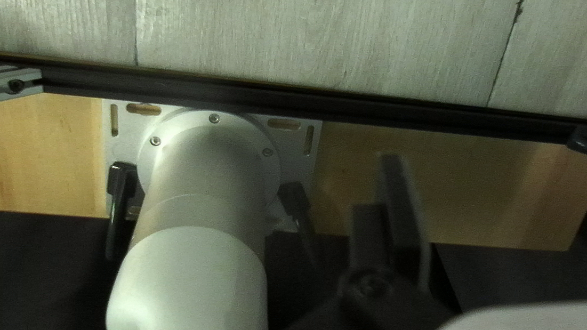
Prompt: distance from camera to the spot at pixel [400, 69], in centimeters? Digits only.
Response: 49.6

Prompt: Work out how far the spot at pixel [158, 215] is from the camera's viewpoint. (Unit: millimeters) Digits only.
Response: 391

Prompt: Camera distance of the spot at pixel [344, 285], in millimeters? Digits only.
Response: 107

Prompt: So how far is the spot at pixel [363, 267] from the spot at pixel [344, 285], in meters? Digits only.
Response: 0.007

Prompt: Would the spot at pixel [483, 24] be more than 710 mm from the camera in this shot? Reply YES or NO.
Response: NO

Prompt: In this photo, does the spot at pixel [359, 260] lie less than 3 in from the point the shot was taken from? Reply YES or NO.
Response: NO

